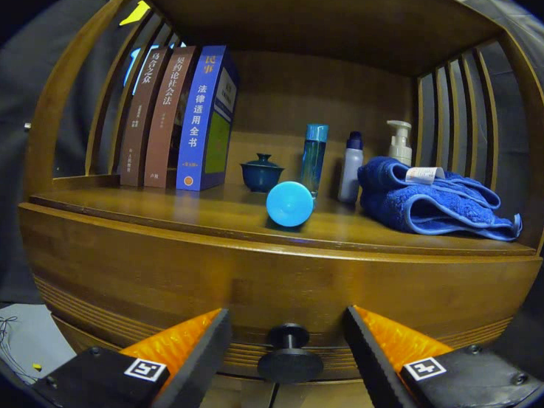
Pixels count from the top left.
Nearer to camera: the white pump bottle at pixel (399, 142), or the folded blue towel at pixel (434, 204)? the folded blue towel
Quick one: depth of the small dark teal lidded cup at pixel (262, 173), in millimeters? roughly 379mm
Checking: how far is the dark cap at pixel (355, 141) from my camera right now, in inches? roughly 14.8in
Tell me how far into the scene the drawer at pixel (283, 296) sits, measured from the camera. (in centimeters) roughly 13.1cm
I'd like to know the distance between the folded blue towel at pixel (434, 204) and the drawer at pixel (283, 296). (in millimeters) roughly 155mm
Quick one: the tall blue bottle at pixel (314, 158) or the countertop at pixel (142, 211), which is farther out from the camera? the tall blue bottle
